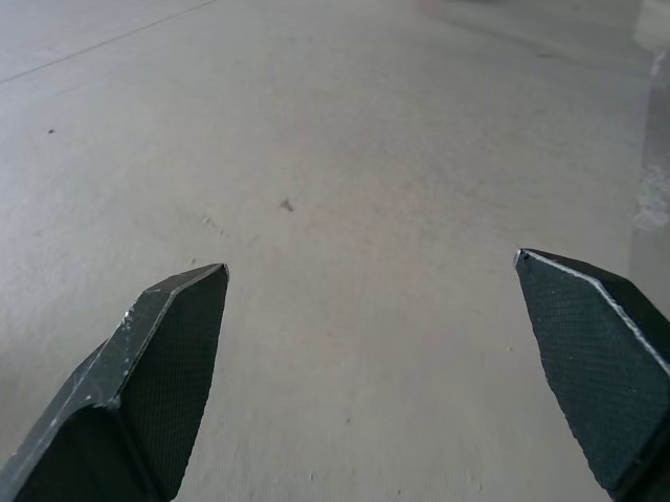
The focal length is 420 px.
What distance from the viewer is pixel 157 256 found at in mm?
176

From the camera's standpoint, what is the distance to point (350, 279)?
0.175 metres

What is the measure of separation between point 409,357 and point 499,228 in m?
0.090

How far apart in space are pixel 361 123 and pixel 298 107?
0.043 metres

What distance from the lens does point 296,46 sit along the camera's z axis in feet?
1.063

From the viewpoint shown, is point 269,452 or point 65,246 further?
point 65,246

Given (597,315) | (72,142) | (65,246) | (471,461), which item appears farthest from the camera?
(72,142)

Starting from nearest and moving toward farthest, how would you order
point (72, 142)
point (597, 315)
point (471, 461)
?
point (597, 315) < point (471, 461) < point (72, 142)

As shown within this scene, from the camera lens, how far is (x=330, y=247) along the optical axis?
186 mm

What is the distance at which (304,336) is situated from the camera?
0.154m

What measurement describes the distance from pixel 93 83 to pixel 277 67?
0.123 m

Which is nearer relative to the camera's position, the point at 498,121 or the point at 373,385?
the point at 373,385

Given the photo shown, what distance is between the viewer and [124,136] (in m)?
0.232

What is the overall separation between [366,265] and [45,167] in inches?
6.74

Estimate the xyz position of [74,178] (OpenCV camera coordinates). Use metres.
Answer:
(-0.131, -0.038, 0.205)

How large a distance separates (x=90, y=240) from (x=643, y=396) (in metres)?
0.195

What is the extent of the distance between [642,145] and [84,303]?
0.324m

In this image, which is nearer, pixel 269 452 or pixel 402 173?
pixel 269 452

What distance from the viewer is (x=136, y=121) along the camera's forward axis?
0.242m

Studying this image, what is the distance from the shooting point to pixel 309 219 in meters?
0.198

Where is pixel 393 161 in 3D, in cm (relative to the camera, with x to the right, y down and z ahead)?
(3.3, -5.2, 23.4)

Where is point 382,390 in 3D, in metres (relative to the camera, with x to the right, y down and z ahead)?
(0.016, 0.047, 0.141)

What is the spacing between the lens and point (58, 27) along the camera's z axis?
316 millimetres
